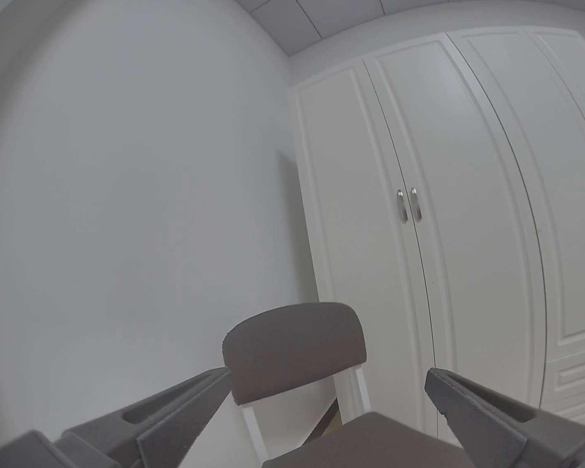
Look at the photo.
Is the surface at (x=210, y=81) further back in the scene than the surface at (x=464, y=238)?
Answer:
Yep
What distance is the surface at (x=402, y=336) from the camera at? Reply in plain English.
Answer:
It's roughly 23.9 inches from the lens.
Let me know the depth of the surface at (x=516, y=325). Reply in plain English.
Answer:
About 15.8 inches from the camera.
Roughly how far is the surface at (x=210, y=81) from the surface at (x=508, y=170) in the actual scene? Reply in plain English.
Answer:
Just about 50.4 inches.
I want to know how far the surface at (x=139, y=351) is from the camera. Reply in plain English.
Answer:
17.6 inches.
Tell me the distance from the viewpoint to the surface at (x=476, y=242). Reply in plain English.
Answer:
The depth is 20.3 inches.
